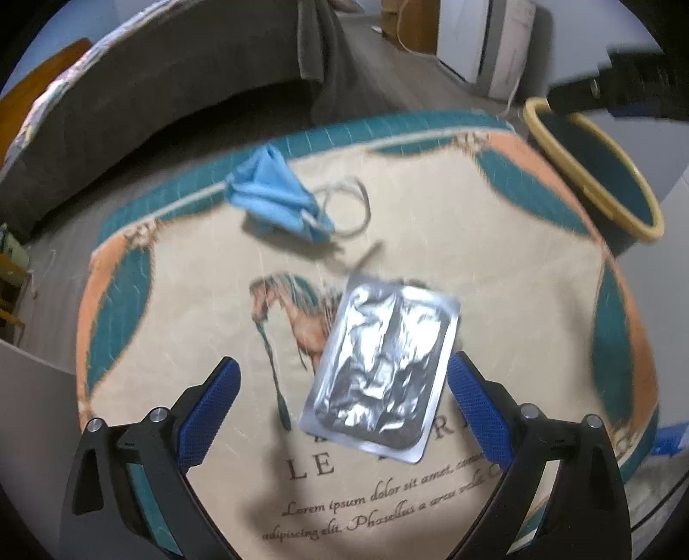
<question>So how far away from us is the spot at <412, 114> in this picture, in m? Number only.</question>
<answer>0.228</answer>
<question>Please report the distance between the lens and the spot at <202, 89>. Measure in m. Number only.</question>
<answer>0.485</answer>
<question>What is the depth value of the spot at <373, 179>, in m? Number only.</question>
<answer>0.200</answer>
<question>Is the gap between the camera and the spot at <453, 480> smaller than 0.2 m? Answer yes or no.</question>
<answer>yes</answer>
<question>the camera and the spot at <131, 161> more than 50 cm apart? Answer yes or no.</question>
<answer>yes</answer>
